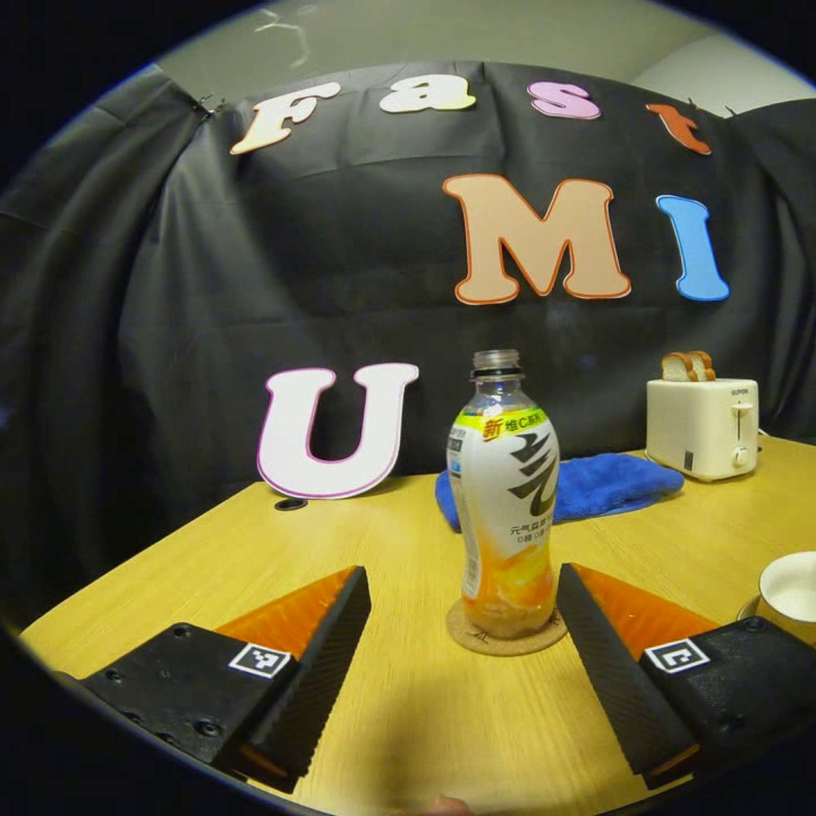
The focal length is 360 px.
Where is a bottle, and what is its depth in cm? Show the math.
Location: (504, 498)
Edges: (452, 494), (554, 494)
Size in the image = 554 - 452 = 102 px
Actual size ≈ 5.4 cm
Distance = focal length * actual size / size in the image = 360 * 5.4 / 102 = 19.1 cm
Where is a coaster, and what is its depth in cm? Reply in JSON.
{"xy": [510, 646], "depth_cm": 18.9}
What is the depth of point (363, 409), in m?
0.678
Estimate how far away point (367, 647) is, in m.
0.200
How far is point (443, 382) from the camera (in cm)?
68.9
